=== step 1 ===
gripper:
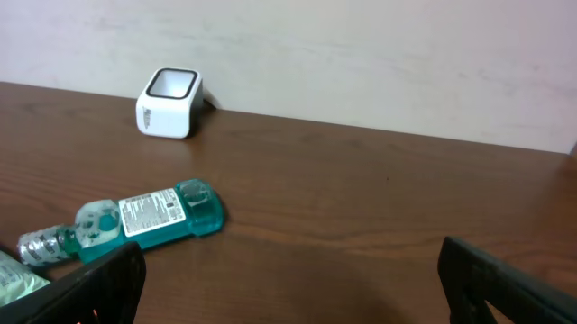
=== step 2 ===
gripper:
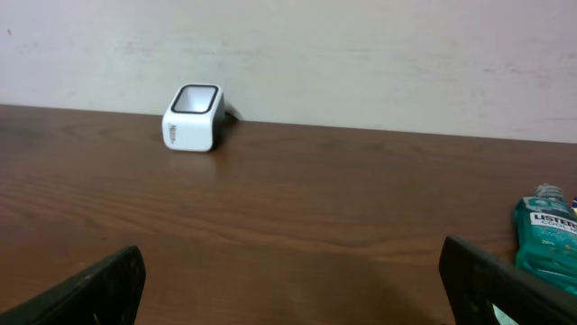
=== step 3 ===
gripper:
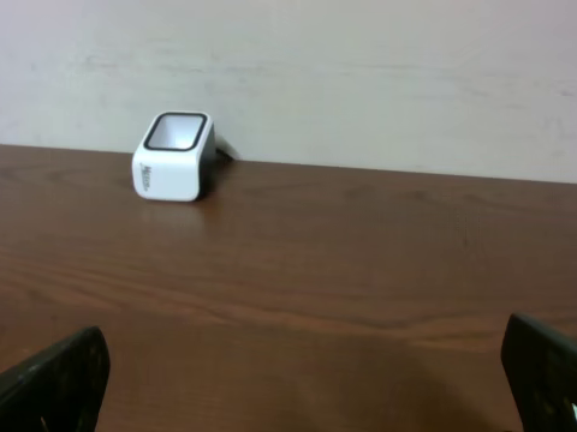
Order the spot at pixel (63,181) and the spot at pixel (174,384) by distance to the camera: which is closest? The spot at pixel (174,384) is closer.
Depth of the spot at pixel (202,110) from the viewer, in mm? Looks like 583 millimeters.
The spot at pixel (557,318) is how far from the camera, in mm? It's roughly 325 millimeters from the lens.
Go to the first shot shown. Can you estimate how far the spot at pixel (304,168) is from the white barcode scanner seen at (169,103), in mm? Roughly 236 millimeters.
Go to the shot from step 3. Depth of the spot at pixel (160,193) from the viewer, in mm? About 494 millimeters from the camera.
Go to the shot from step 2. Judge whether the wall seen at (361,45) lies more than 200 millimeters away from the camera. yes
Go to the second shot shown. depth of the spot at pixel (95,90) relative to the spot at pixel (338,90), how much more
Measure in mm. Approximately 91 millimeters.
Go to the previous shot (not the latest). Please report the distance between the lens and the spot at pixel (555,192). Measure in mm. Approximately 372 millimeters.
